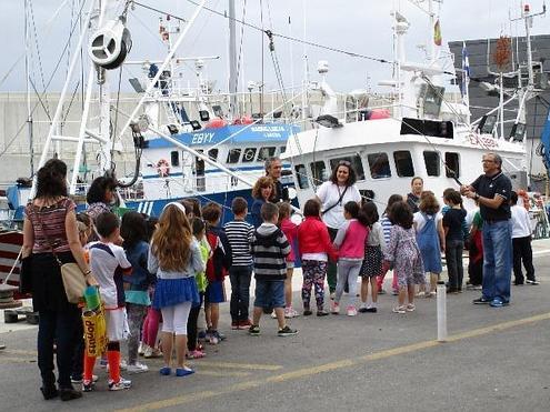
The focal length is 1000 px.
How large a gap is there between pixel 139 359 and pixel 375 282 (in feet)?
12.6

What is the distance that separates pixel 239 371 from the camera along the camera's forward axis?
26.8 feet

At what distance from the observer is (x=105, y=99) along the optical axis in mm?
17067

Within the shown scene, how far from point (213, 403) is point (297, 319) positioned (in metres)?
4.34

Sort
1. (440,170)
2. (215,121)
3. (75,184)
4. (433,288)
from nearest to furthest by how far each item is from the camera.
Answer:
(433,288)
(75,184)
(440,170)
(215,121)

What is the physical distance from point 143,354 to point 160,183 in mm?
21132

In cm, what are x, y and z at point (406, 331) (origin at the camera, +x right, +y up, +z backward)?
(132, -127, -1011)

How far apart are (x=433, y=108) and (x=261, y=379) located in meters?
16.6

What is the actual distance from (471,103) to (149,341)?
160 ft

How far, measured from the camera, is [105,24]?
53.5ft

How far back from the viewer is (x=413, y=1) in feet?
79.7

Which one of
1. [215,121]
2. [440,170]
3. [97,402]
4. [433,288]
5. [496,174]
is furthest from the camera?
[215,121]

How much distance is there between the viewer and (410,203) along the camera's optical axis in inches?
592

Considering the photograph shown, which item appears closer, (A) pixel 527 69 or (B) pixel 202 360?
(B) pixel 202 360

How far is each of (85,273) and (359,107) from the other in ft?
61.7

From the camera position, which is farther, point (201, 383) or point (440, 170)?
point (440, 170)

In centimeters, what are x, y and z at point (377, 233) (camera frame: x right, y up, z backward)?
(121, -33, -1188)

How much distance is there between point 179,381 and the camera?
7854 mm

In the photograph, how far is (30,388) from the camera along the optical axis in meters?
7.76

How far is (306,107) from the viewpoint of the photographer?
2571cm

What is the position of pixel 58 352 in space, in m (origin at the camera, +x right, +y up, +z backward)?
(-1.60, -1.08, -7.31)

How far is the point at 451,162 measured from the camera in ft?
73.3

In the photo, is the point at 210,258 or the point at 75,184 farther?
the point at 75,184
